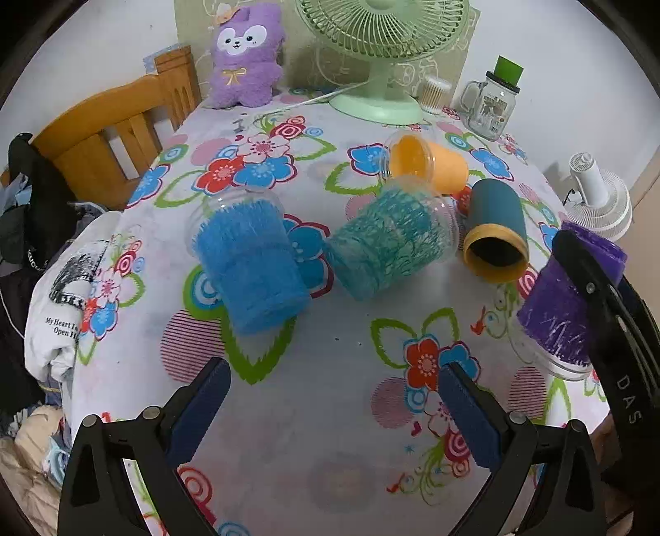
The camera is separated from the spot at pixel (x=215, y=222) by 140mm.
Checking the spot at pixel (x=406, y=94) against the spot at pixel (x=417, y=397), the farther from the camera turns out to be the spot at pixel (x=406, y=94).
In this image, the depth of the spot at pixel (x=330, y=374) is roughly 170mm.
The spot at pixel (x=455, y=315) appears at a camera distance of 197mm.
